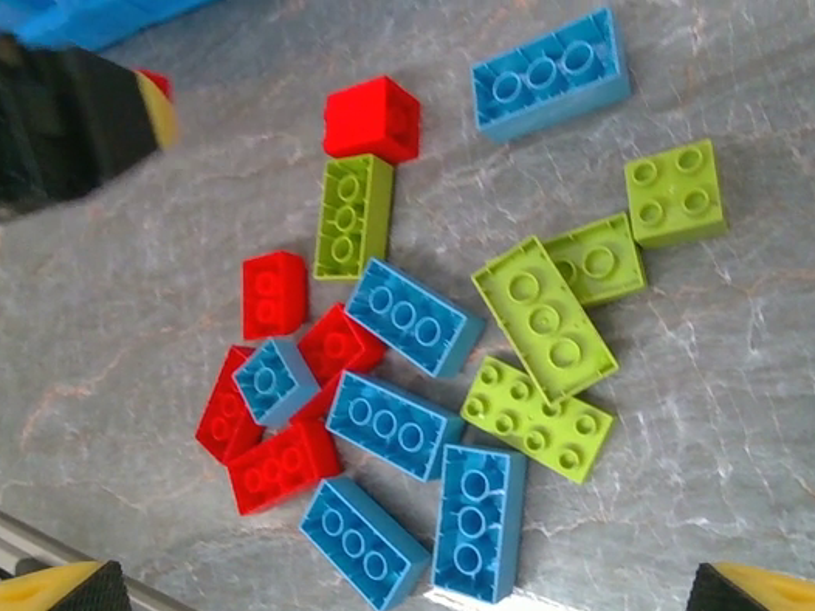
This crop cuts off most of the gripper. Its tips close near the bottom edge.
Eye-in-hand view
**Question:** What is the depth gap between the gripper fingertips and the small lime green brick located at column 674, row 196, along the approach direction only? In m, please. Leave out the unit.
**Answer:** 0.163

**Question:** What is the depth gap between the gripper fingertips and the longer lime green brick located at column 561, row 436, along the approach direction only? In m, please. Leave out the unit.
**Answer:** 0.147

**Question:** What is the depth gap between the gripper fingertips and the light blue brick located at column 347, row 526, along the approach direction only? In m, please. Leave out the unit.
**Answer:** 0.166

**Question:** Compute the x-y correction (gripper frame, no approach) needed to point the gripper at the small lime green brick located at column 674, row 196. In m, please. Leave out the unit. Positive means right and down.
**Answer:** (0.102, -0.029)

